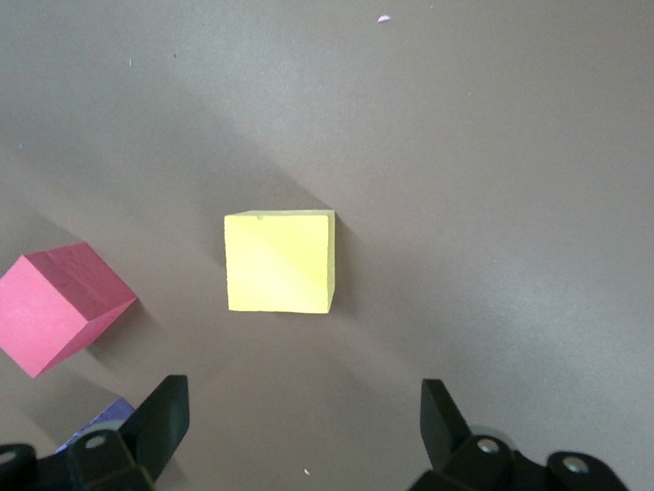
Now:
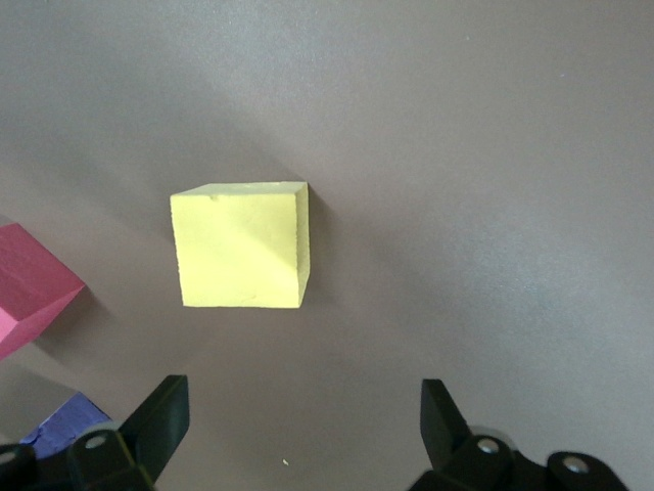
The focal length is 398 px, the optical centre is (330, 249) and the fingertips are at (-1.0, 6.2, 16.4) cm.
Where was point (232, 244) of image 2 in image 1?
[274, 256]
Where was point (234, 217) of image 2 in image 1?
[276, 234]
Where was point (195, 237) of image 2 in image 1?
[244, 250]
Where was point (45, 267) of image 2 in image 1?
[107, 280]
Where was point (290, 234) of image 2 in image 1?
[322, 249]
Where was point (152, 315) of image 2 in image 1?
[195, 325]
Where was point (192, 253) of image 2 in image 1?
[241, 263]
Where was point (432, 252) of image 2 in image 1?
[443, 272]
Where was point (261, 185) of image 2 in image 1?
[296, 212]
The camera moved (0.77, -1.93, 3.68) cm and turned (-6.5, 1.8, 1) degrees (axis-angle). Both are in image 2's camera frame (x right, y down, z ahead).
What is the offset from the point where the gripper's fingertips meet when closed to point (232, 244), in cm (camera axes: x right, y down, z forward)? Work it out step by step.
In image 1: (274, 256)
Lens distortion: small
Without the rotation = (274, 256) rotated by (6.5, -1.8, -1) degrees = (261, 212)
Shift in y = 212 − 244 = -32 px
Pixels from centre = 212 − 249 = -37 px
Depth = (focal length × move down − pixels from centre × move ahead) / shift = (398 × (-1.93) − (-37) × 3.68) / (-32) = (-768.14 − (-136.16)) / (-32) = -631.98 / (-32) = 19.7 cm
Right of the camera = (x − centre x) × depth / focal length = (232 − 330) × 19.7 / 398 = -4.9 cm
Down from the camera = (y − centre y) × depth / focal length = (244 − 249) × 19.7 / 398 = -0.2 cm
From the fingertips = (right, down, depth) − fingertips = (-4.9, -0.2, 19.7) − (-1.0, 6.2, 16.4) = (-3.9, -6.4, 3.3) cm
If I closed now, would that point be between the fingertips? no
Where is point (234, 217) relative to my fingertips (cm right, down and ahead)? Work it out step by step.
In image 1: (276, 234)
Lens distortion: small
Without the rotation = (276, 234) rotated by (6.5, -1.8, -1) degrees = (262, 189)
Shift in x = 262 − 234 = 28 px
Pixels from centre = 262 − 330 = -68 px
Depth = (focal length × move right − pixels from centre × move ahead) / shift = (398 × 0.77 − (-68) × 3.68) / 28 = (306.46 − (-250.24)) / 28 = 556.7 / 28 = 19.9 cm
Right of the camera = (x − centre x) × depth / focal length = (234 − 330) × 19.9 / 398 = -4.8 cm
Down from the camera = (y − centre y) × depth / focal length = (217 − 249) × 19.9 / 398 = -1.6 cm
From the fingertips = (right, down, depth) − fingertips = (-4.8, -1.6, 19.9) − (-1.0, 6.2, 16.4) = (-3.8, -7.8, 3.5) cm
If I closed now, would that point be between the fingertips? no
